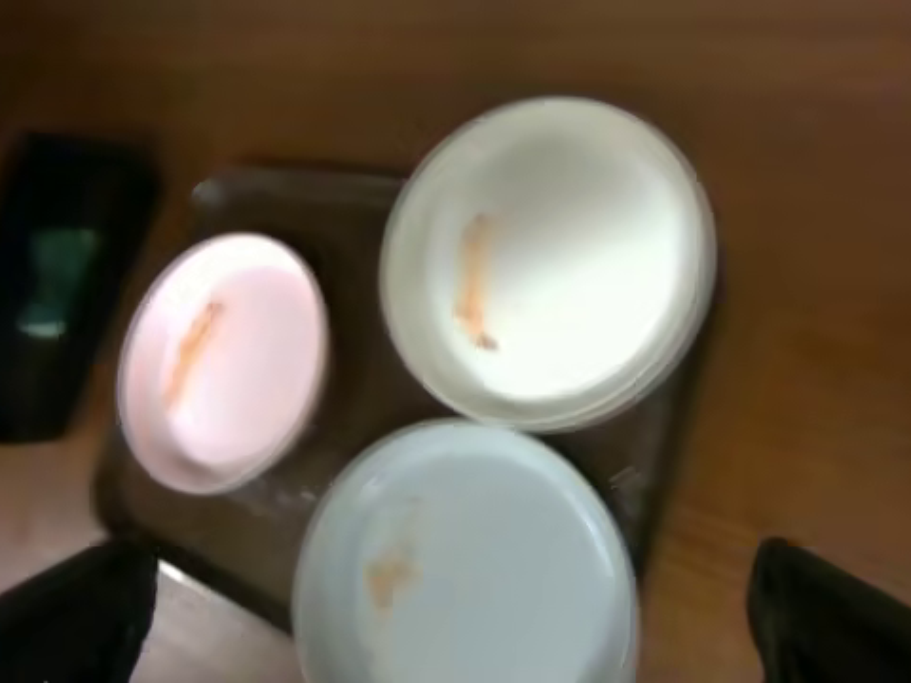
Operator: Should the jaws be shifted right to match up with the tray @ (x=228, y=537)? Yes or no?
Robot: No
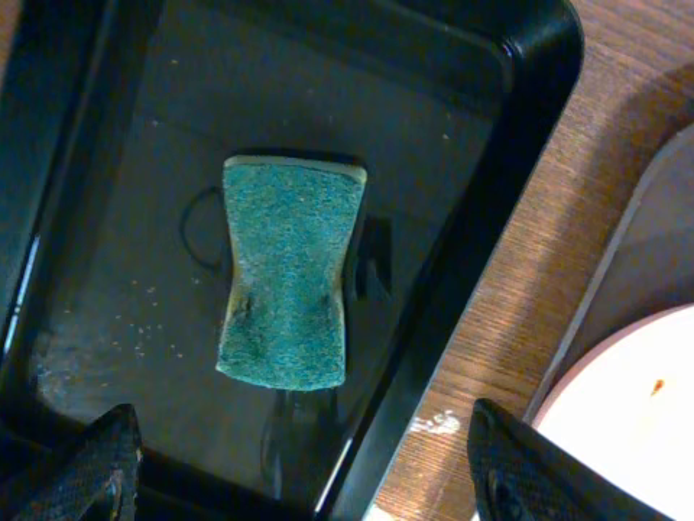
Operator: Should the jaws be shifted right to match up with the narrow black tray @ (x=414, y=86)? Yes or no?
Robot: Yes
